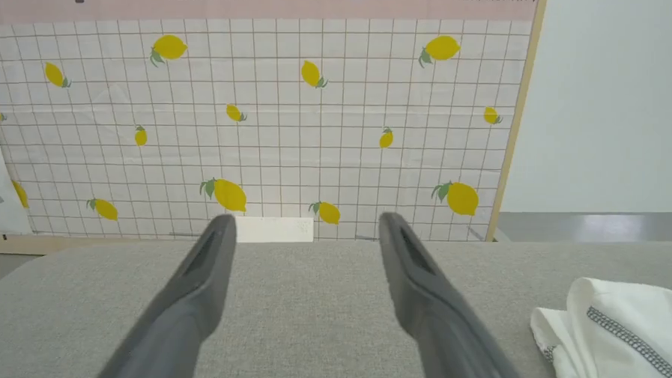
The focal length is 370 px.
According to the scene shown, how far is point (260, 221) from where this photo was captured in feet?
3.157

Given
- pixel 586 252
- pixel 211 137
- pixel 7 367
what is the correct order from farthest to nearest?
pixel 211 137 → pixel 586 252 → pixel 7 367

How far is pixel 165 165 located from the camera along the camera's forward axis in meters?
0.907

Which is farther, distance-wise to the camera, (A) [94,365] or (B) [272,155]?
(B) [272,155]

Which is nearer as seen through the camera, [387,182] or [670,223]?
[387,182]

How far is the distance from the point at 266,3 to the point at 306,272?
639 mm

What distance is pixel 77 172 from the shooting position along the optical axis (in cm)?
89.7

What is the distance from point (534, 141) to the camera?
3.786 ft

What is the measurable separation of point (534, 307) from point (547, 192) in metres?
1.003

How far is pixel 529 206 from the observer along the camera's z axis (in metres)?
1.237

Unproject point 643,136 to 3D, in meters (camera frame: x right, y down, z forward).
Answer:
(0.903, -0.155, 1.172)

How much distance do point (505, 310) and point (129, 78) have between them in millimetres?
873

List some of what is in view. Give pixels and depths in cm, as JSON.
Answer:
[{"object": "lemon-print backdrop", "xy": [264, 131], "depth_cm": 89.2}]

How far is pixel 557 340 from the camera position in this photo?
288 millimetres

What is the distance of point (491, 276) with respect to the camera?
0.392m

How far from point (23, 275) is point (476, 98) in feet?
2.964

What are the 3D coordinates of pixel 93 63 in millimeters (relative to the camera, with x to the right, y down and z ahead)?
(-563, -293, 798)

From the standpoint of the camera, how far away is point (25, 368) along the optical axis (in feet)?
0.802
